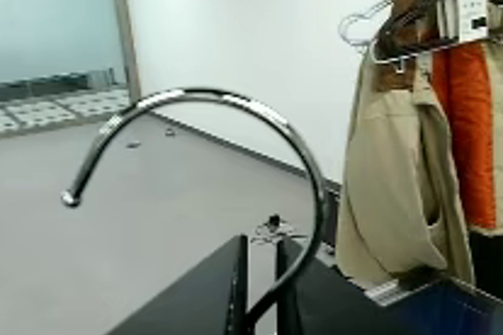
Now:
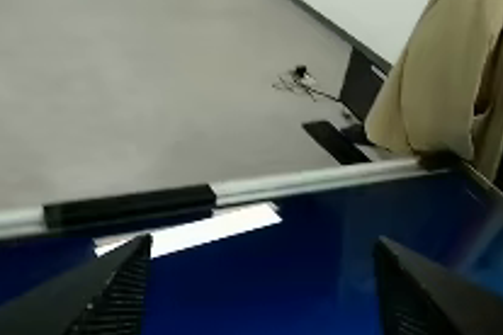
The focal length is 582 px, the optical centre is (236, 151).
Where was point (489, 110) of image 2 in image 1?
[442, 217]
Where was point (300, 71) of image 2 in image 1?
[273, 220]
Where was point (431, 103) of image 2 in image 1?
[385, 225]
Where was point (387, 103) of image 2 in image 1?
[347, 235]
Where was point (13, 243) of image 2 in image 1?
out of view
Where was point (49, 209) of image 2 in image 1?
out of view
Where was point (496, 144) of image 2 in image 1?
[460, 246]
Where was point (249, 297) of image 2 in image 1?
out of view
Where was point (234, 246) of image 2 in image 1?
out of view
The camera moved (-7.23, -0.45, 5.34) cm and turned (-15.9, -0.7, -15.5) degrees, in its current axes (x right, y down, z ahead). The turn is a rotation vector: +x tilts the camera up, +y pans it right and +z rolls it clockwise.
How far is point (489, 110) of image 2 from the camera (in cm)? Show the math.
In image 1: (442, 217)
Lens distortion: small
Corrected for the turn = (442, 217) rotated by (15.9, 0.7, 15.5) degrees = (445, 110)
Disparity in x = 445 - 489 = -44 px
Pixels from centre = 445 - 236 = 209 px
Depth = (focal length * move right - pixels from centre * move ahead) / disparity = (582 * (-7.23) - 209 * 5.34) / (-44) = (-4207.86 - 1116.06) / (-44) = -5323.92 / (-44) = 121.0 cm
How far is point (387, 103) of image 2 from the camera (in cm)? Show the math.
In image 1: (347, 235)
Lens distortion: small
Corrected for the turn = (347, 235) rotated by (15.9, 0.7, 15.5) degrees = (349, 102)
Disparity in x = 349 - 387 = -38 px
Pixels from centre = 349 - 236 = 113 px
Depth = (focal length * move right - pixels from centre * move ahead) / disparity = (582 * (-7.23) - 113 * 5.34) / (-38) = (-4207.86 - 603.42) / (-38) = -4811.28 / (-38) = 126.6 cm
